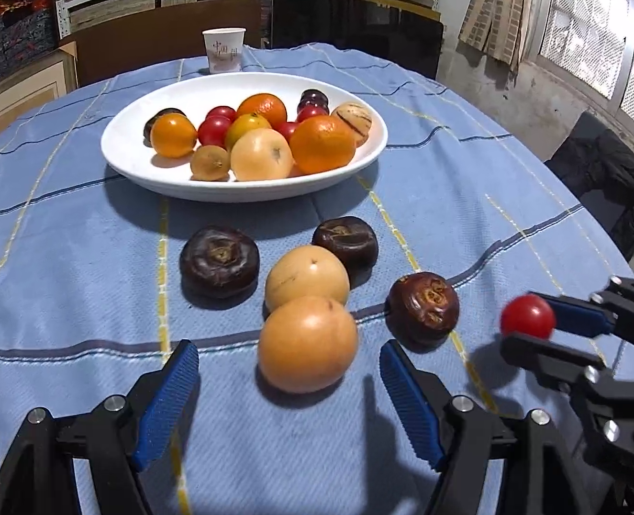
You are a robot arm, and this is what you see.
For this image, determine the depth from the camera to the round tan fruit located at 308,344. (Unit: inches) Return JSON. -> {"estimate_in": 4.0}
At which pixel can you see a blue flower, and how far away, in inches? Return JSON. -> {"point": null, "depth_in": null}
